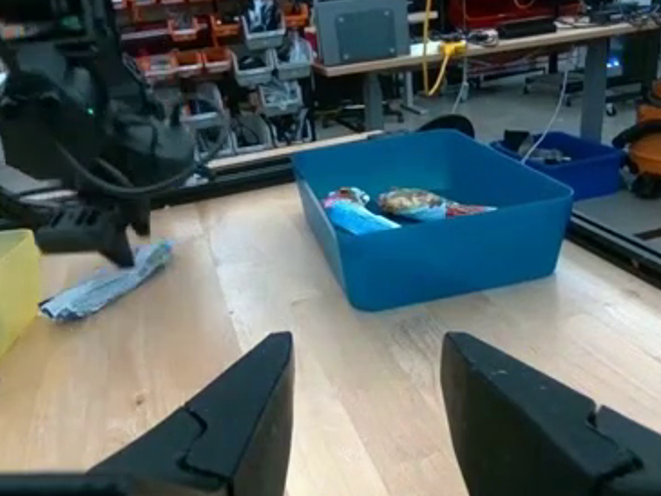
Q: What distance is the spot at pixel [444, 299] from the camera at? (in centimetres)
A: Roughly 45.9 cm.
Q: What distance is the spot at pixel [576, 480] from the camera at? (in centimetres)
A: Roughly 6.4 cm.
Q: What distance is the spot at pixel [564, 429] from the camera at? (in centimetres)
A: Roughly 6.9 cm.
